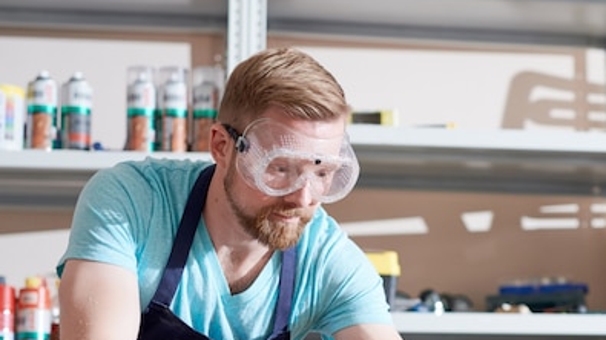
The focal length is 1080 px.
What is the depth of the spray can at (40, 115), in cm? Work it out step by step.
Opposite edges: (42, 70), (41, 149)
Physical span ≈ 18.0 cm
Apparent span = sqrt((42 - 41)^2 + (149 - 70)^2) = 79 px
Depth = focal length * physical span / apparent span = 1080 * 18.0 / 79 = 246.1 cm
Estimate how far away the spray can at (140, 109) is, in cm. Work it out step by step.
Opposite edges: (142, 66), (139, 151)
Physical span ≈ 19.4 cm
Apparent span = sqrt((142 - 139)^2 + (151 - 66)^2) = 85 px
Depth = focal length * physical span / apparent span = 1080 * 19.4 / 85 = 246.5 cm
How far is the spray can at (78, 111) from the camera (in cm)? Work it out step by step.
Opposite edges: (77, 72), (75, 149)
Physical span ≈ 17.7 cm
Apparent span = sqrt((77 - 75)^2 + (149 - 72)^2) = 77 px
Depth = focal length * physical span / apparent span = 1080 * 17.7 / 77 = 248.3 cm
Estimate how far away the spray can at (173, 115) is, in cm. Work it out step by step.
Opposite edges: (173, 66), (173, 152)
Physical span ≈ 19.6 cm
Apparent span = 152 - 66 = 86 px
Depth = focal length * physical span / apparent span = 1080 * 19.6 / 86 = 246.1 cm
